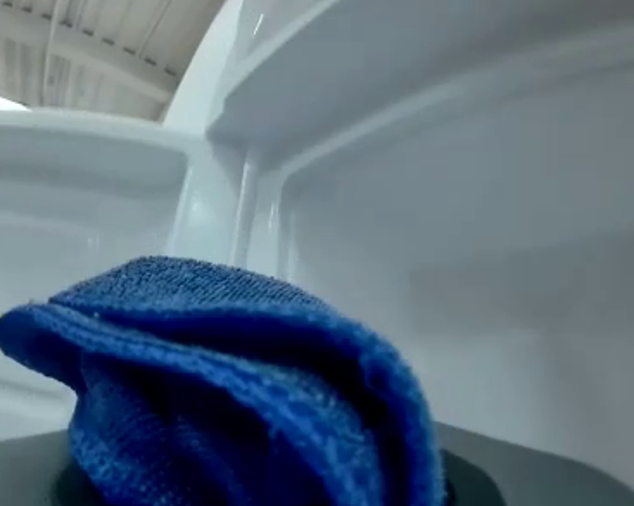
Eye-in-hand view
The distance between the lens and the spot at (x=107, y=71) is 6.0 ft.
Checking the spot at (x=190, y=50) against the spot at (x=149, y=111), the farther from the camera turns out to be the spot at (x=149, y=111).
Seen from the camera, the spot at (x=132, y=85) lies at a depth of 6.7 ft.
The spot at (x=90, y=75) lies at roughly 6.3 ft from the camera.
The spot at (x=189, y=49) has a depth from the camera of 6.7 ft.
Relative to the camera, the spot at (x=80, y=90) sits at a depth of 6.7 ft.
